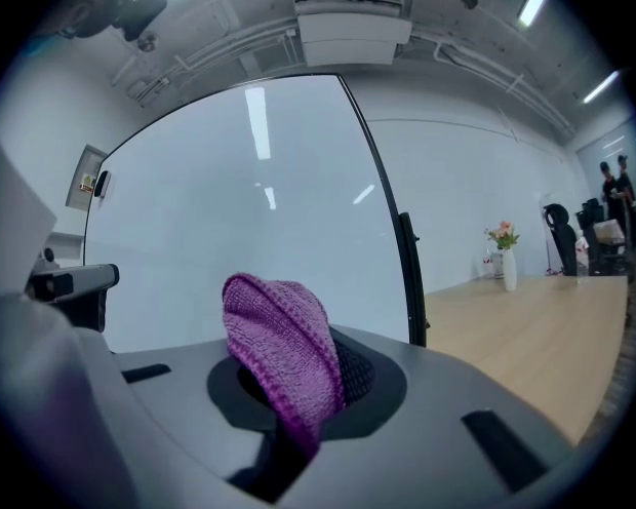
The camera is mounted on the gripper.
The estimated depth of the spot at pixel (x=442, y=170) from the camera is 93 centimetres.
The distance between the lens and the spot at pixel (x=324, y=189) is 31 centimetres.
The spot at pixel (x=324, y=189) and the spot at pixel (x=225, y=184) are 23 centimetres apart.
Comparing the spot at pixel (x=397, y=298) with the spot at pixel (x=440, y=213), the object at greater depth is the spot at pixel (x=440, y=213).
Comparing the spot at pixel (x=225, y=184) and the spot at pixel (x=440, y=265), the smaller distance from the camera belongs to the spot at pixel (x=225, y=184).
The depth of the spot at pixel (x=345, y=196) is 31 centimetres.
